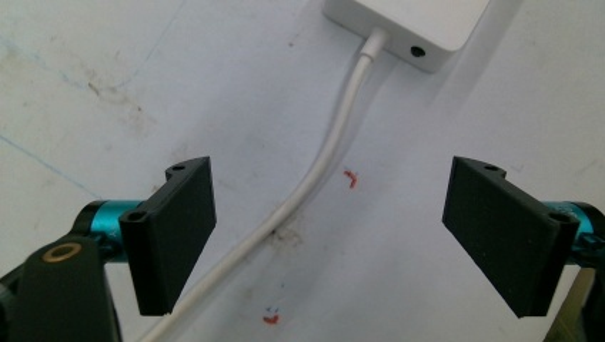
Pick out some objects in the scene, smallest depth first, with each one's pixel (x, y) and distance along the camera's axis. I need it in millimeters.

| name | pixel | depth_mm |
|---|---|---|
| white power adapter | [425, 34] | 168 |
| white cable | [378, 37] | 180 |

